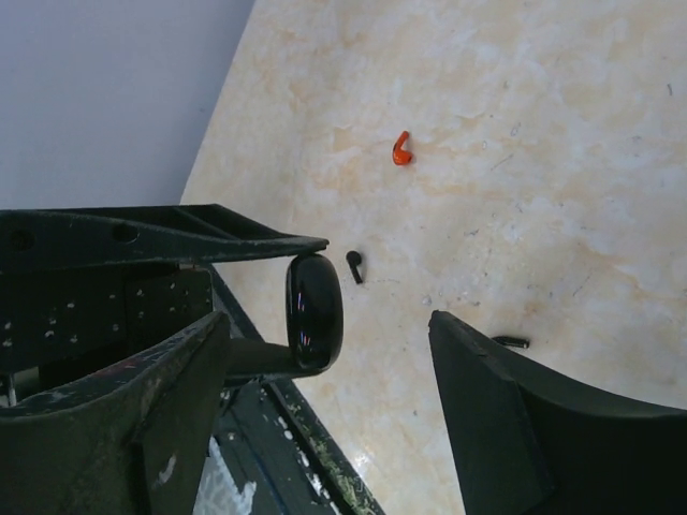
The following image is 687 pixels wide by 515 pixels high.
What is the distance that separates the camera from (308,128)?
1.601ft

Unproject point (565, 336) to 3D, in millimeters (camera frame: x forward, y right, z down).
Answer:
(265, 141, 48)

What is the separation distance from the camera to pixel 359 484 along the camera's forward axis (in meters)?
0.37

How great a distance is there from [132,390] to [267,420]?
41.8 centimetres

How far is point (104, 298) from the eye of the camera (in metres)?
0.18

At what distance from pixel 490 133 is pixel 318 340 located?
24.0 cm

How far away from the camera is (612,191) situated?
0.842 feet

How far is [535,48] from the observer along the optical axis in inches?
11.98

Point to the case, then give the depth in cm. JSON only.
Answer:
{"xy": [316, 311], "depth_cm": 15.7}

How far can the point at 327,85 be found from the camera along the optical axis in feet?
1.55

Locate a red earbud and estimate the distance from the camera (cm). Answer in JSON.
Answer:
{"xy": [398, 151], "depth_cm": 37.0}

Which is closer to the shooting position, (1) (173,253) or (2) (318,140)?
(1) (173,253)

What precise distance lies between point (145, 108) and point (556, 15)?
605mm

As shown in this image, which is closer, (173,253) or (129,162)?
(173,253)

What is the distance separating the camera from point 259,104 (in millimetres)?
576

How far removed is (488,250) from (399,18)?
0.833 ft

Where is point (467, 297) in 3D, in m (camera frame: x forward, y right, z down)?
(0.316, 0.093, 0.028)

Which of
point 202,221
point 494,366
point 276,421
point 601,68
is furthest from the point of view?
point 276,421

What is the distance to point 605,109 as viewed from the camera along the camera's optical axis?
0.27m
